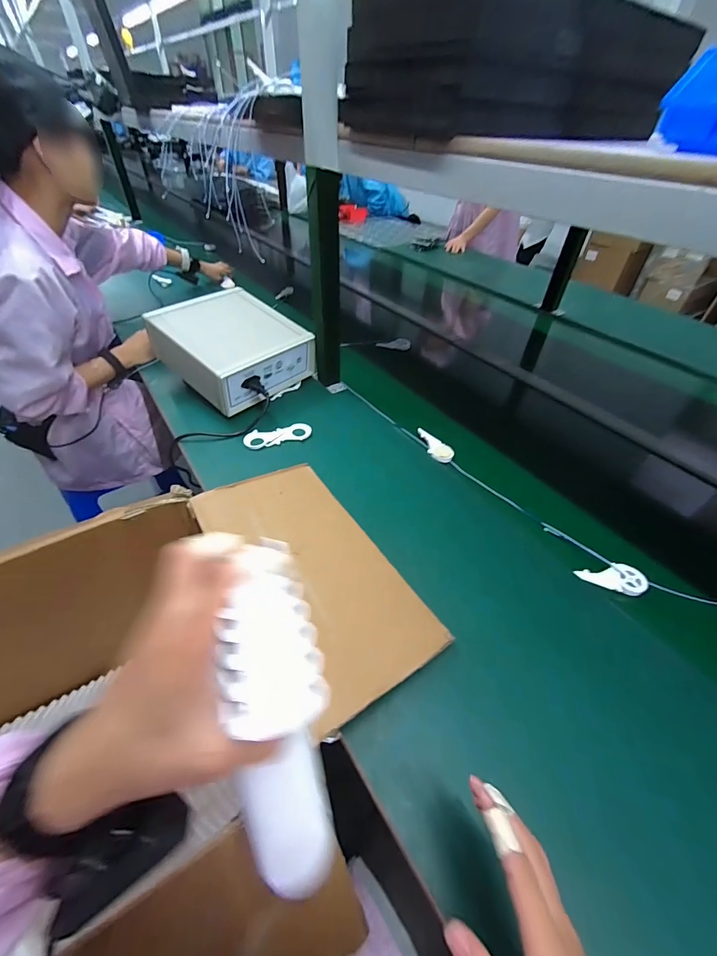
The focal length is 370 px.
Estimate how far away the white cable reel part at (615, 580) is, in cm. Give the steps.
Edges: (574, 571), (645, 593)
Physical span ≈ 10.8 cm
Span in the image = √((645 - 574)² + (593 - 571)²) = 74 px
Distance = focal length · physical span / span in the image = 370 · 10.8 / 74 = 54.0 cm
